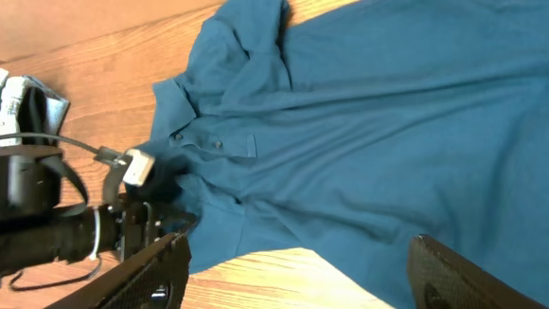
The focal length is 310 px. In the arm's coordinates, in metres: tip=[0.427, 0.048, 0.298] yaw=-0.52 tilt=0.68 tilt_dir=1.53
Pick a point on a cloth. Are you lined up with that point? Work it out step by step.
Cloth: at (374, 125)
Where the gripper would land if lowered vertically: (384, 204)
Error right in the image ≈ -0.009 m
Error up in the image ≈ 0.100 m
Image right, in the arm's axes = (cos(yaw), sin(yaw)) = (cos(-0.52), sin(-0.52)) = (0.868, -0.497)
Image up, in the arm's axes = (-sin(yaw), cos(yaw)) = (0.497, 0.868)
Move = error right × image right + error up × image up = -0.009 × (0.868, -0.497) + 0.100 × (0.497, 0.868) = (0.042, 0.091) m
Target = tip + move = (0.427, 0.048) + (0.042, 0.091) = (0.469, 0.139) m
Distance to move = √(0.042² + 0.091²) = 0.100 m
Lined up (within 0.02 m)? 0.100 ≥ 0.02, so no
